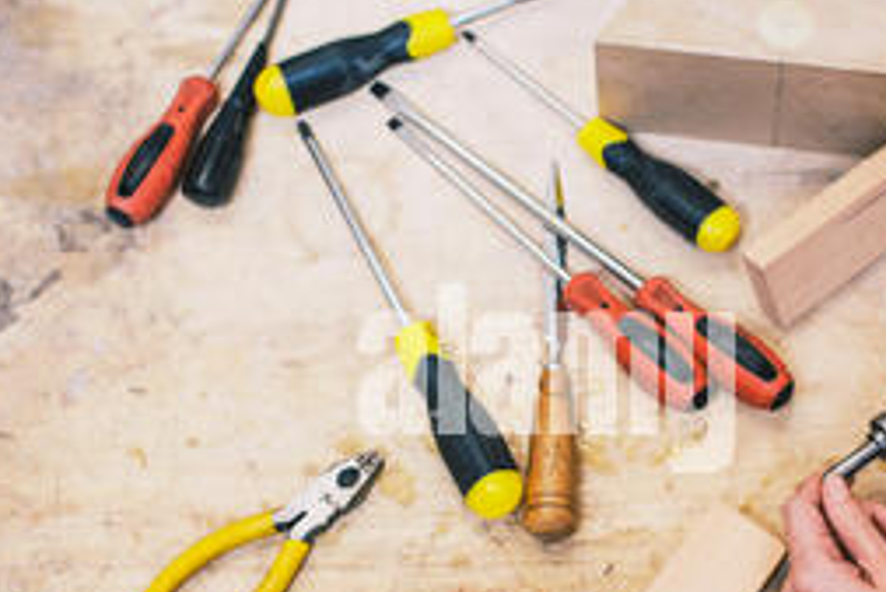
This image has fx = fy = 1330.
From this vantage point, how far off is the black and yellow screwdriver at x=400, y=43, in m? 0.753 m.
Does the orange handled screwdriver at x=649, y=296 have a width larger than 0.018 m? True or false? True.
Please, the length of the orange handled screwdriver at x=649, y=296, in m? 0.251 m.
